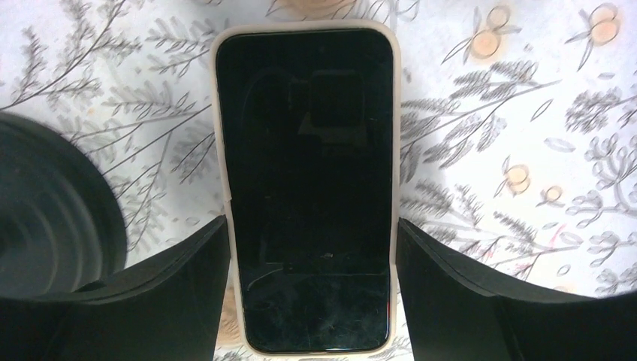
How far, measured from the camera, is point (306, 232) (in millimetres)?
140

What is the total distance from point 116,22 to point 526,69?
0.573 feet

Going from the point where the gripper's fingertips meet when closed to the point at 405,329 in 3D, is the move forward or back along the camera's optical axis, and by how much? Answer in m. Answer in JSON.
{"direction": "forward", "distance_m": 0.022}

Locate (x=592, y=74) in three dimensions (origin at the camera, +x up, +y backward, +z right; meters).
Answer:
(0.046, -0.135, 0.115)

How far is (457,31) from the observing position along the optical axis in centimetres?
13.3

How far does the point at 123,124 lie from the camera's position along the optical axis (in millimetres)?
147

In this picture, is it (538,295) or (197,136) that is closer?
(538,295)

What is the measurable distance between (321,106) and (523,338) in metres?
0.098

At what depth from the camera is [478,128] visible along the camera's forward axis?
0.143m

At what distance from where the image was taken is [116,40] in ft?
0.451

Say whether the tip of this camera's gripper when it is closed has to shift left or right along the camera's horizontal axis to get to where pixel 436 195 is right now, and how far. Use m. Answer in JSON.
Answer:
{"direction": "right", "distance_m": 0.057}

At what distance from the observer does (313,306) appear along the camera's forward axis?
5.87 inches

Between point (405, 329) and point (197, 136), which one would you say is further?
point (405, 329)

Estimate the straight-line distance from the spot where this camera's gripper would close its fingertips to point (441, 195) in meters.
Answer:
0.060

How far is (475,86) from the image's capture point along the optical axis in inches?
5.43

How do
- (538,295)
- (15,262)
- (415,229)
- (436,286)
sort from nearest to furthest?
(538,295) → (436,286) → (415,229) → (15,262)

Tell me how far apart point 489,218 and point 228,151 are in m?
0.124

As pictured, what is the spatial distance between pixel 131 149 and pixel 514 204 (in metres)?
0.182

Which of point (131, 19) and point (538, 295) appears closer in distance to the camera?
point (538, 295)

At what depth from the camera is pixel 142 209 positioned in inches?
6.21

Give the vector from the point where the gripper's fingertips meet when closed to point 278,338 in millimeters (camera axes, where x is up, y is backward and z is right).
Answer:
(-55, -5, -18)

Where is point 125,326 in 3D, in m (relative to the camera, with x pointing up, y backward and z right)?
(-0.028, -0.064, -0.039)

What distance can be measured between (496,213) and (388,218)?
0.057 meters

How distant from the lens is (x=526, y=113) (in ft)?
0.460

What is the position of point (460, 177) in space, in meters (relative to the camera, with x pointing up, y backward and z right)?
(0.003, -0.149, 0.065)

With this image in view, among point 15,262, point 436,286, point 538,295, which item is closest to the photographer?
point 538,295

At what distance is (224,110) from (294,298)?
0.288ft
